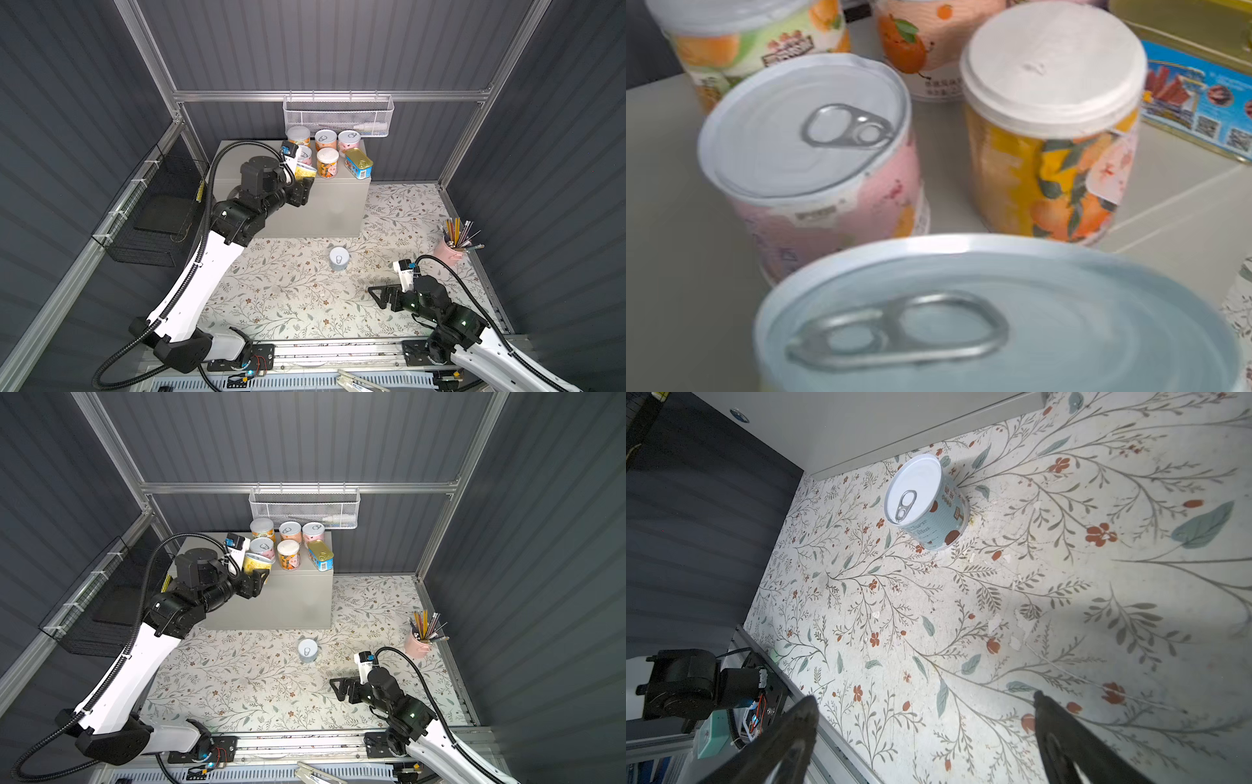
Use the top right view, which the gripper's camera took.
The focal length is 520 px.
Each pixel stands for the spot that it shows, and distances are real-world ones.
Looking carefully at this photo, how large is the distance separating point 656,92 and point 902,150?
203 mm

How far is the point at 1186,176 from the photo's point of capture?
23.3 cm

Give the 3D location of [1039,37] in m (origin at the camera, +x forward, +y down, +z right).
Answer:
(0.185, -0.054, 0.037)

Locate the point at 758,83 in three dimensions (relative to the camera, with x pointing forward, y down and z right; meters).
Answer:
(0.206, -0.042, -0.069)

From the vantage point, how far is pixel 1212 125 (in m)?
0.231

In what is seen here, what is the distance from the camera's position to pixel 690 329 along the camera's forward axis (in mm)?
218

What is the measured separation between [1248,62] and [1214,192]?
0.061 metres

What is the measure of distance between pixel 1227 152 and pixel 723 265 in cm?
23.1

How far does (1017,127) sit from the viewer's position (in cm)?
16.9

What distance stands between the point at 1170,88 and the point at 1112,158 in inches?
2.85

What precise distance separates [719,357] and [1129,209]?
17.4 cm

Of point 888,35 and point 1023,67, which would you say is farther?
point 888,35

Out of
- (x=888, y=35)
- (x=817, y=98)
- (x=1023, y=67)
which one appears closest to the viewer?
(x=1023, y=67)

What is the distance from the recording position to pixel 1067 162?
0.178 metres

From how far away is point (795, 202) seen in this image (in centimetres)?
17.0

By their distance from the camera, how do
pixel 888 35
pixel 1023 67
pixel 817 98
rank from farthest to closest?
pixel 888 35 > pixel 817 98 > pixel 1023 67

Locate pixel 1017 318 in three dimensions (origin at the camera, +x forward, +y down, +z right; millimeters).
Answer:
(92, 19, 14)

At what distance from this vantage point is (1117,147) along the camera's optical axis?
184 mm

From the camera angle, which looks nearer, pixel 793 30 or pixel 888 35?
pixel 793 30

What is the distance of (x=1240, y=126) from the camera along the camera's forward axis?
22.1 centimetres

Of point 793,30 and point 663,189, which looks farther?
point 663,189

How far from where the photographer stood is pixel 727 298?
224 millimetres

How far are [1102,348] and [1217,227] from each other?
222 mm
